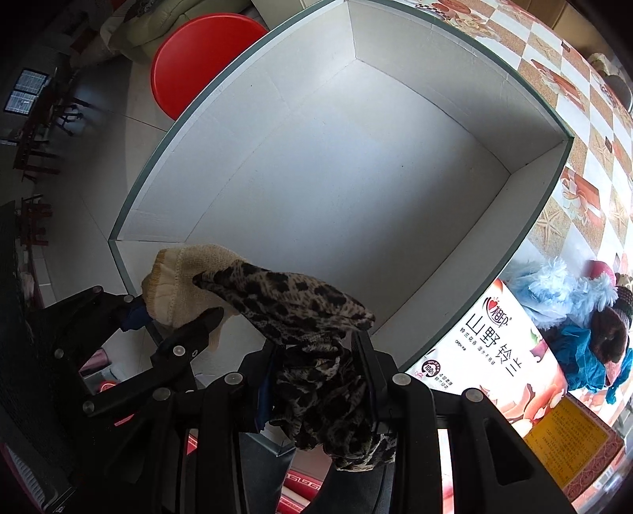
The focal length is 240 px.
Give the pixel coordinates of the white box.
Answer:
(427, 40)

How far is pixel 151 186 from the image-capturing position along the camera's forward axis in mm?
136

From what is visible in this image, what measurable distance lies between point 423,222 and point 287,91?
166mm

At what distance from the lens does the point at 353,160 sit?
19.5 cm

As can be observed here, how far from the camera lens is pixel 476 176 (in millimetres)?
171

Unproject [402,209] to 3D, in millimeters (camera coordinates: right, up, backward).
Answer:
(69, 50, -189)

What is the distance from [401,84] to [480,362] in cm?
24.6

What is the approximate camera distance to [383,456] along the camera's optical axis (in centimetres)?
8.6

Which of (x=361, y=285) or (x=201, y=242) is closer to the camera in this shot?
(x=361, y=285)

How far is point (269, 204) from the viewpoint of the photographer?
0.698 ft

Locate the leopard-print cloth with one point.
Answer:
(313, 336)

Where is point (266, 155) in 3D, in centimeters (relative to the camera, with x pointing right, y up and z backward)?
(-5.0, 10.9, -21.1)

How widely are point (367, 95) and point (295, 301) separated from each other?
0.704ft

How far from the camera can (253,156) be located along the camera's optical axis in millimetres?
213

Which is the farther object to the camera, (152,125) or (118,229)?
(152,125)

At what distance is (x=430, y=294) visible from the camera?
158 millimetres

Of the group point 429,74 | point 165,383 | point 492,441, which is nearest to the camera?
point 492,441

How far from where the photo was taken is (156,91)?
34.0cm

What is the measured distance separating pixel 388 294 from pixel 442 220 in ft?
0.256
